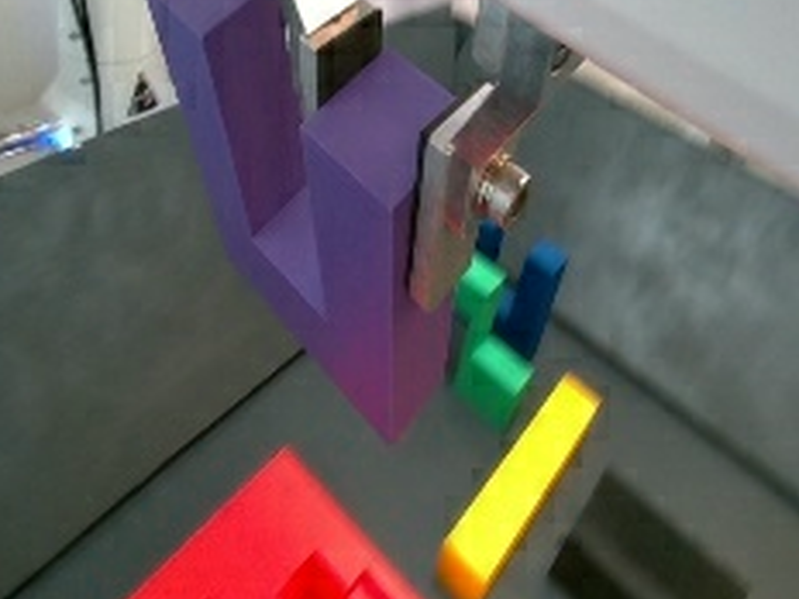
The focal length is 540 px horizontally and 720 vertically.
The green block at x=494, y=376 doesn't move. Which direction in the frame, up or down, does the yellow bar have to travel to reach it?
Up.
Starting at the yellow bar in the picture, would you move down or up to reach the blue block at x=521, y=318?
Up.
